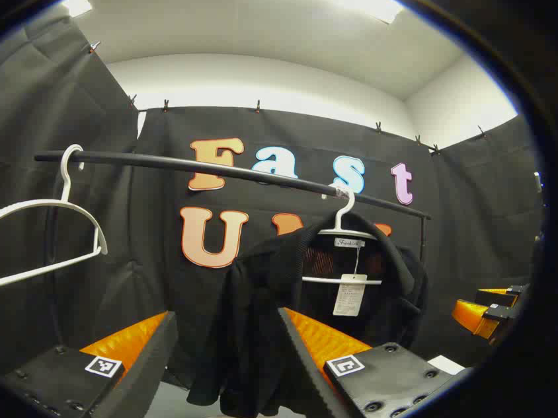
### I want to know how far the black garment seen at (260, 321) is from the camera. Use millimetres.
349 mm

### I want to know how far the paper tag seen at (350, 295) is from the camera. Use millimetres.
351 mm

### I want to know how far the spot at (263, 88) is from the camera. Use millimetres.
1328 mm

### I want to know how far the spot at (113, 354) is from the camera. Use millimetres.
56 mm

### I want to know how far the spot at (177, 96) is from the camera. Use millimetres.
1247 mm

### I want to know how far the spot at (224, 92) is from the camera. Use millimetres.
1291 mm

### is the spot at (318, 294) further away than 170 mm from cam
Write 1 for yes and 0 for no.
1

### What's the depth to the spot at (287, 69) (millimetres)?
1415 mm

